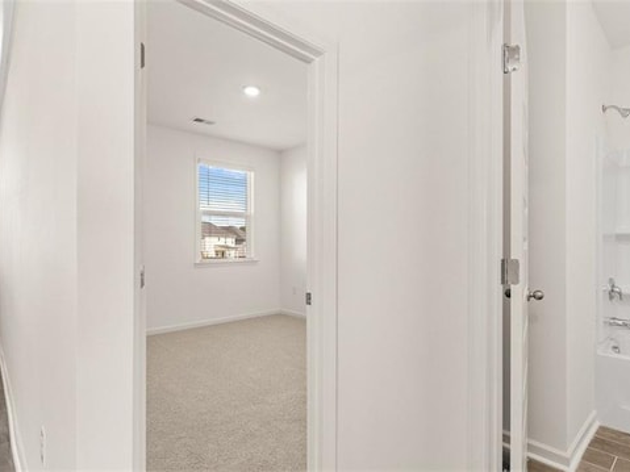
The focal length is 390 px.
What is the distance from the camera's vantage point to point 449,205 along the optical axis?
151cm

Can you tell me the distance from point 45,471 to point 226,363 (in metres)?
2.43

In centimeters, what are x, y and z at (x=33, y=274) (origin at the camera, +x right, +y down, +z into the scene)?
(-113, 15, 163)

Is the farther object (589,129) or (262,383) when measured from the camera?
(262,383)

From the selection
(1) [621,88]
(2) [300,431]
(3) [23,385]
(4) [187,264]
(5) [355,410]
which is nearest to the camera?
(5) [355,410]

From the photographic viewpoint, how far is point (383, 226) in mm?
1463

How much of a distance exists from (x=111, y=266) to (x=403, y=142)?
1.10 metres

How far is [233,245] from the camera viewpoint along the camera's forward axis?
5799mm

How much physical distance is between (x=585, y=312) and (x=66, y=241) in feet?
8.48

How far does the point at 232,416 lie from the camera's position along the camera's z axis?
256 cm

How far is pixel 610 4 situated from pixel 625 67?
0.74 m

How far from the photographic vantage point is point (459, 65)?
1509 mm

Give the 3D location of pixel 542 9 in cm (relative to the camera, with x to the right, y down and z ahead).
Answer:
(120, -119, 199)

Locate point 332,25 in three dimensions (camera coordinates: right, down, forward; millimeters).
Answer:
(62, -732, 1352)

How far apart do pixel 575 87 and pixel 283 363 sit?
10.1ft

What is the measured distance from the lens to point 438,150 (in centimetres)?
154

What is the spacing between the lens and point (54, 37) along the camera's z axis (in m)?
1.15

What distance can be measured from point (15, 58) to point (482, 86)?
8.71 ft

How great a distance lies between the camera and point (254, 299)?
590 centimetres

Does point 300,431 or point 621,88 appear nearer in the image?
point 300,431

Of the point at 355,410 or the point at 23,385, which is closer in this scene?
the point at 355,410

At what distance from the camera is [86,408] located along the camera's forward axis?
0.85 meters

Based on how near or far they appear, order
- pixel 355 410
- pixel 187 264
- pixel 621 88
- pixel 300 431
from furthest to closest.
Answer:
pixel 187 264 > pixel 621 88 > pixel 300 431 > pixel 355 410
